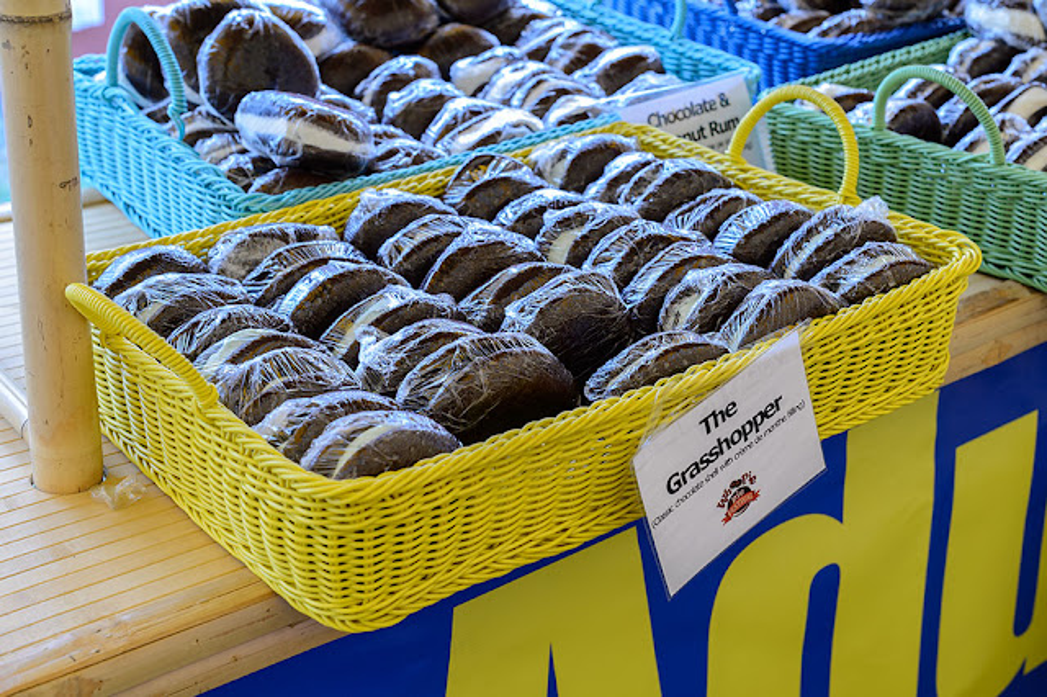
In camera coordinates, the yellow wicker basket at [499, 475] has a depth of 98.7 centimetres.
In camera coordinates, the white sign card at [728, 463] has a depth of 108.3 centimetres.
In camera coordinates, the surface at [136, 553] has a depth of 104.0 centimetres.
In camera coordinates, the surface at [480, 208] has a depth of 131.9 centimetres.
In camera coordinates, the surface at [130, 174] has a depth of 151.8 centimetres.
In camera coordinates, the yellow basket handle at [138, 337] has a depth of 99.0 centimetres.
